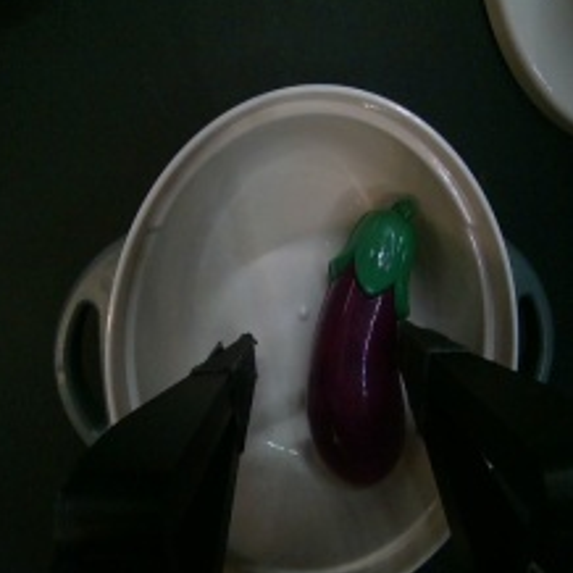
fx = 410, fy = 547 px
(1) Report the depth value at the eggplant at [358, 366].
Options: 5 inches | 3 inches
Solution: 5 inches
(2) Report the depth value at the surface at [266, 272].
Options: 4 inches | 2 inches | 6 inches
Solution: 6 inches
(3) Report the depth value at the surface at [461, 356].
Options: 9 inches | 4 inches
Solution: 4 inches
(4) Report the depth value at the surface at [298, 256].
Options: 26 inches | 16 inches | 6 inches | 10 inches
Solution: 6 inches
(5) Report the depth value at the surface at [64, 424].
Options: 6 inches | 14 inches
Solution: 6 inches
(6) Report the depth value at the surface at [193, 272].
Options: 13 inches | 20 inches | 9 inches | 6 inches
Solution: 6 inches
